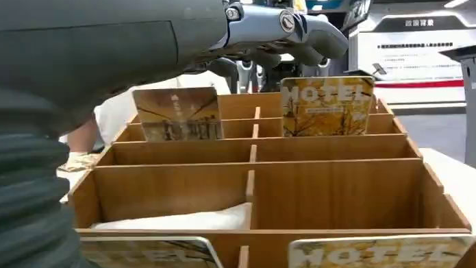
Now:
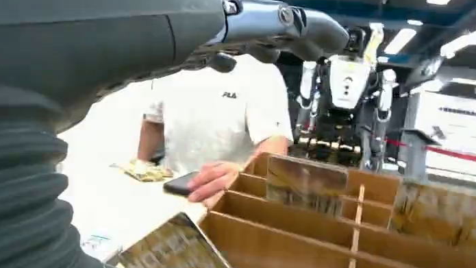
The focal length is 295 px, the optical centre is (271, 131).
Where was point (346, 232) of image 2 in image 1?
[245, 151]
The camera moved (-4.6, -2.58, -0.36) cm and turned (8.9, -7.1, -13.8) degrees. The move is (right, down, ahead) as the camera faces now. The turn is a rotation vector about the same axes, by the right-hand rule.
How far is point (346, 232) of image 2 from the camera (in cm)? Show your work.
Same point in image 1: (245, 151)
Lens distortion: small
Corrected for the turn = (245, 151) rotated by (-8.9, 7.1, 13.8) degrees = (272, 195)
Disparity in x = 272 - 346 = -74 px
Pixels from centre = 272 - 271 = 1 px
Depth = (focal length * move right - pixels from centre * move ahead) / disparity = (295 * (-4.6) - 1 * (-0.36)) / (-74) = (-1357 - (-0.36)) / (-74) = -1356.64 / (-74) = 18.3 cm
